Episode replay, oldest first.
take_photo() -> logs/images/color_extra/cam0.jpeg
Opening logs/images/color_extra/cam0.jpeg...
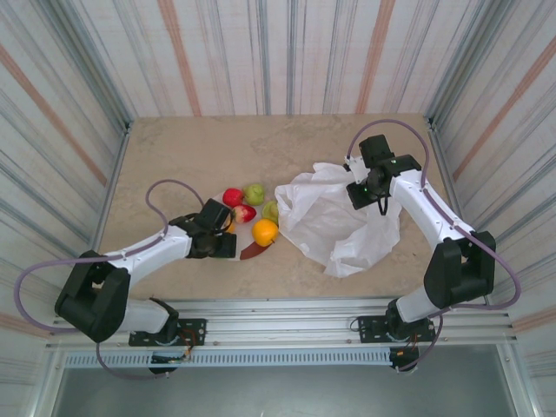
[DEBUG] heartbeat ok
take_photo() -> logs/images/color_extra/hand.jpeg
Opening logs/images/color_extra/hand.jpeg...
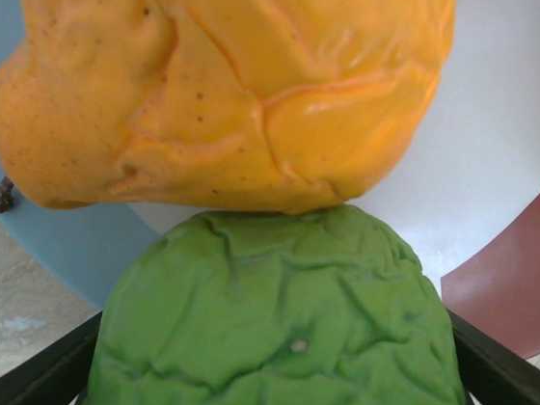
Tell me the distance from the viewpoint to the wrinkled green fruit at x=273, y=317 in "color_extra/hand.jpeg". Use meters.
0.060 m
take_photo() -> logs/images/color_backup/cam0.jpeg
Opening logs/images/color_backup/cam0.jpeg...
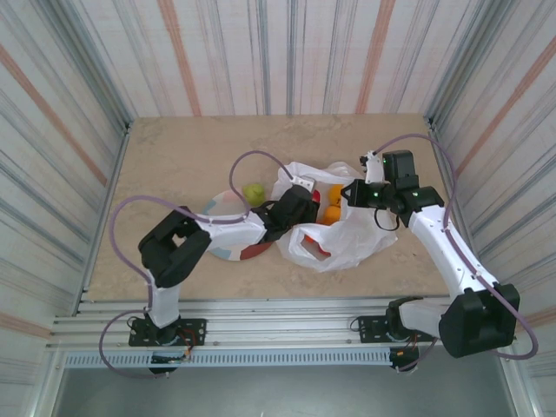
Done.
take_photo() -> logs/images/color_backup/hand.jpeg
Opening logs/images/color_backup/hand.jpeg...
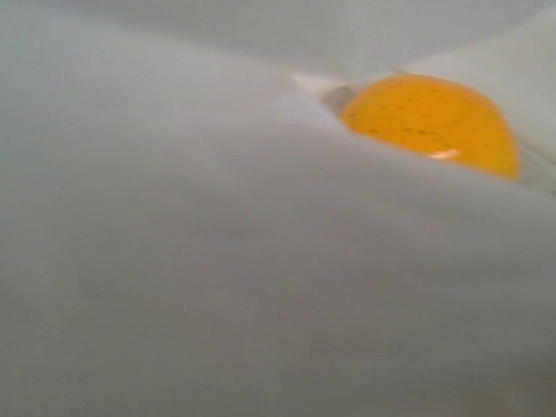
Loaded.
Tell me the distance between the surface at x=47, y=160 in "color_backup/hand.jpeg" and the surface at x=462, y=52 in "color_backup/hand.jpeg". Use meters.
0.283 m
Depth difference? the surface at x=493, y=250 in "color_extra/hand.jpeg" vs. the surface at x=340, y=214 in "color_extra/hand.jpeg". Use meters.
0.038 m
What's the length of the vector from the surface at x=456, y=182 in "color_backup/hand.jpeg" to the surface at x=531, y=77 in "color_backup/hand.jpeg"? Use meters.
0.133 m
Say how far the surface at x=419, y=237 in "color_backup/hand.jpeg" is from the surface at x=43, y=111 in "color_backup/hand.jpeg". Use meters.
0.224 m
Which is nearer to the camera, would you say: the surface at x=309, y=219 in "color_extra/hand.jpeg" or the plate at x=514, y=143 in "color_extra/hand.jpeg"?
The surface at x=309, y=219 in "color_extra/hand.jpeg"
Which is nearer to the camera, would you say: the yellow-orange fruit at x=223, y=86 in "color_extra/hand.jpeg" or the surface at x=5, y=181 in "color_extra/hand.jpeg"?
The yellow-orange fruit at x=223, y=86 in "color_extra/hand.jpeg"
